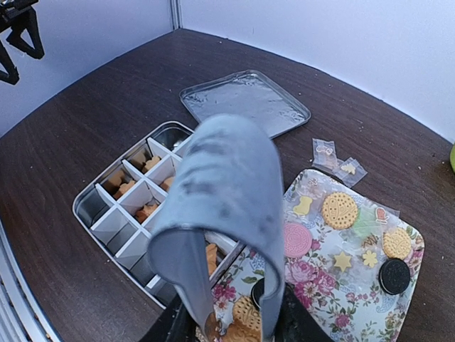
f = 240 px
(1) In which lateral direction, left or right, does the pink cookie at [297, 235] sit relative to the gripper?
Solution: right
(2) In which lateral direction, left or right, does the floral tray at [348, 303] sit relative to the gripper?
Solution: right
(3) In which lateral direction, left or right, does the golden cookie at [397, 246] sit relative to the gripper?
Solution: right
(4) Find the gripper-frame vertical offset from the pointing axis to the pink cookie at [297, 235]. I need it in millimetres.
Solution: down 95
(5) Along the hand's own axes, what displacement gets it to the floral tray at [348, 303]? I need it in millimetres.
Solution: right 132, down 142, forward 82
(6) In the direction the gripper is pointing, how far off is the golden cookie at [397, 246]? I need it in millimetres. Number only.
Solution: 129
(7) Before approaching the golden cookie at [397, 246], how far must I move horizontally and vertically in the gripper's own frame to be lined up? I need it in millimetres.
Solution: right 214, down 105
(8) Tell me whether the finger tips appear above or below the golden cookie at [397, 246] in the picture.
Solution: below
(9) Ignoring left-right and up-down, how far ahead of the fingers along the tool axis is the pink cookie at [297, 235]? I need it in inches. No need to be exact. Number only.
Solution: 6
